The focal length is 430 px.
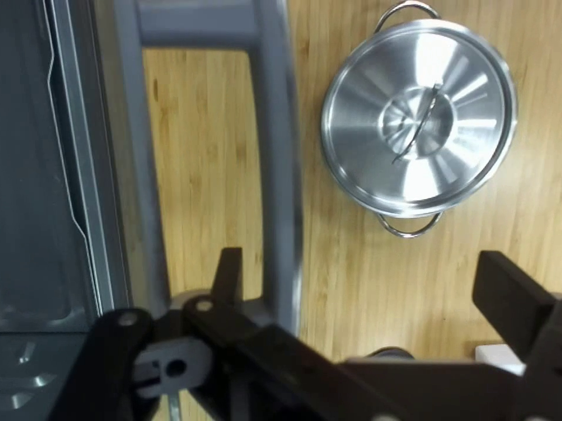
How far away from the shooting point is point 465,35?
25.6cm

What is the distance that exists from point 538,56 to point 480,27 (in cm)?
4.6

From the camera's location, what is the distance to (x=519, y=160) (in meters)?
0.325

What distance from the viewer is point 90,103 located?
0.284m

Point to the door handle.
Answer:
(279, 176)

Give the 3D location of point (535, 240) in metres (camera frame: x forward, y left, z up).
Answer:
(0.339, -0.201, -0.024)

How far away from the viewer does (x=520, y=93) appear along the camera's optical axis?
31.4cm

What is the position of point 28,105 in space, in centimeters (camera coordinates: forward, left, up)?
(28.6, 16.7, 7.0)

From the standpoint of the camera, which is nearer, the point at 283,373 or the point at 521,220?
the point at 283,373

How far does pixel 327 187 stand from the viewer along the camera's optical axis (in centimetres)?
34.6

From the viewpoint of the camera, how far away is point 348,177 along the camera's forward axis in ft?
0.933

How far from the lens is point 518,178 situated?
1.077ft

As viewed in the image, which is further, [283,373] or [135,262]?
[135,262]

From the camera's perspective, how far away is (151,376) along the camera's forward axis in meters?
0.108

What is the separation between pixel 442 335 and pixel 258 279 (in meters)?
0.164

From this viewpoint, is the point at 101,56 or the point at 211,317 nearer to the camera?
the point at 211,317

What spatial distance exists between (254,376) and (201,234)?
0.931 ft

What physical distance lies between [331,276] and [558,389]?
28.6cm
